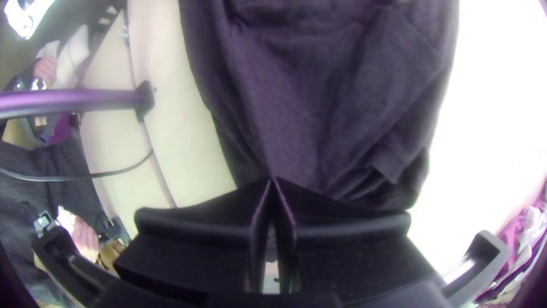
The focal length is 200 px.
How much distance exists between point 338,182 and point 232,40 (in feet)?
0.507

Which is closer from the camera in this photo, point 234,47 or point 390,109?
point 390,109

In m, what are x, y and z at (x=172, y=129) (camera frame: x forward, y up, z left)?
(0.228, 0.001, 0.130)

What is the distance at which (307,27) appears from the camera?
0.155 meters

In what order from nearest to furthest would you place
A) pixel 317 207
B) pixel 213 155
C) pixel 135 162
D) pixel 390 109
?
1. pixel 317 207
2. pixel 390 109
3. pixel 213 155
4. pixel 135 162

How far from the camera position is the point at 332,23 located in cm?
14.9

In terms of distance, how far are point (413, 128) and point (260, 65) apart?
0.137 metres

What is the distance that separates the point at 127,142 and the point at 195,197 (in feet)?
0.562

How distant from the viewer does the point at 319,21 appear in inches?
5.97

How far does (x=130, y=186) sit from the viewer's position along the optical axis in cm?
28.5

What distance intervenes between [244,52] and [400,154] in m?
0.154

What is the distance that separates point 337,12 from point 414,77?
8.8 cm

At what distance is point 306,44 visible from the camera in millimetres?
154

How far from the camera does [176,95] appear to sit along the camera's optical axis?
222 mm

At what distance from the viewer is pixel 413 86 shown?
120mm

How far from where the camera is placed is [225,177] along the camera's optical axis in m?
0.208

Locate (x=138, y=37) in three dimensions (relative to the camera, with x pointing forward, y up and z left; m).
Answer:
(0.245, 0.158, 0.231)

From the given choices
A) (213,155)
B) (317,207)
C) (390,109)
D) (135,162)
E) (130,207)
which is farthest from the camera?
(130,207)

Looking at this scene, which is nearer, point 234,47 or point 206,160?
point 234,47

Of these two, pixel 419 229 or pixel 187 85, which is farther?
pixel 187 85

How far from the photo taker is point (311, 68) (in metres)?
0.155

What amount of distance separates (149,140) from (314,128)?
23.5 centimetres

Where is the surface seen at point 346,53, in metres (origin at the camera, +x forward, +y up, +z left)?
(0.143, 0.062, -0.059)
